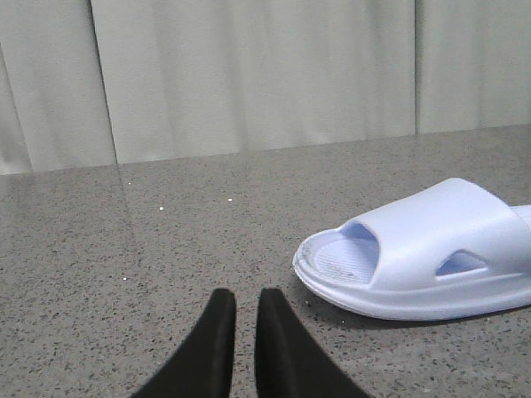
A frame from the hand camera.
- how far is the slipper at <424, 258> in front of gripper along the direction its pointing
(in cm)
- 12.1 centimetres along the approach axis.
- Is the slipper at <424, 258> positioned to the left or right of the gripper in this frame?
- Confirmed: right.
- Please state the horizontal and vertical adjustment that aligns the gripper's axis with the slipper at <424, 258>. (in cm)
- You'd move 10.2 centimetres right and 4.8 centimetres down.
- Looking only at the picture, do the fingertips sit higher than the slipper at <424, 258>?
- No.
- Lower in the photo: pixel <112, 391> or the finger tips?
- In the photo, pixel <112, 391> appears lower than the finger tips.
